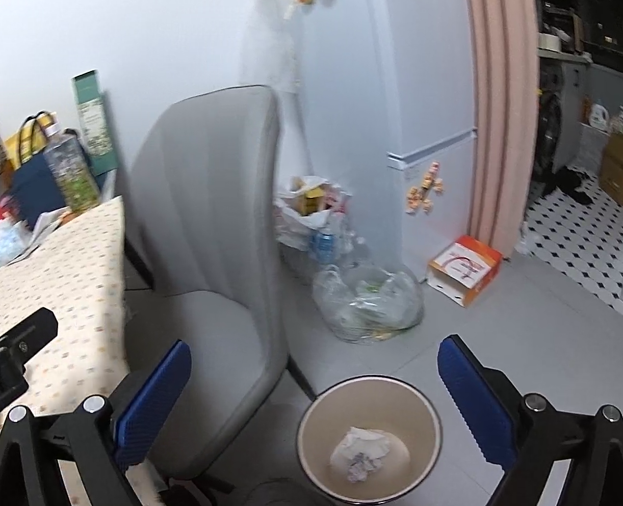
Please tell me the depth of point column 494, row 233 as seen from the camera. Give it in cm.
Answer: 114.4 centimetres
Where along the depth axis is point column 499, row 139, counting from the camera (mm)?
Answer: 926 millimetres
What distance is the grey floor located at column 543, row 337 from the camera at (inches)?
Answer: 35.1 inches
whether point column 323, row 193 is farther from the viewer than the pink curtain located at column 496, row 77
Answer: Yes
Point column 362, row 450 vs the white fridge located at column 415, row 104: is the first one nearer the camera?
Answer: Yes
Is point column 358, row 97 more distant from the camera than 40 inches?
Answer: No
